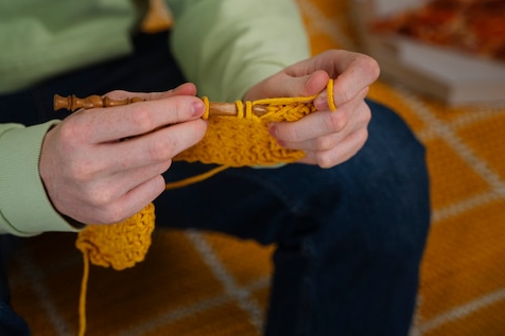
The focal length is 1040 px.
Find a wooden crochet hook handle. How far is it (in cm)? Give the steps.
Location: (109, 102)
Opposite edges: (54, 100), (266, 110)
Size in the image = √((266 − 54)² + (110 − 100)²) = 212 px
Actual size ≈ 11.2 cm
Depth = focal length × actual size / size in the image = 1040 × 11.2 / 212 = 54.9 cm
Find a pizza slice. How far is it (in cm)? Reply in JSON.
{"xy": [488, 20], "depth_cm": 107.6}
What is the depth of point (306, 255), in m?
0.69
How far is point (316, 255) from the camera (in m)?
0.69
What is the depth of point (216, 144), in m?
0.61
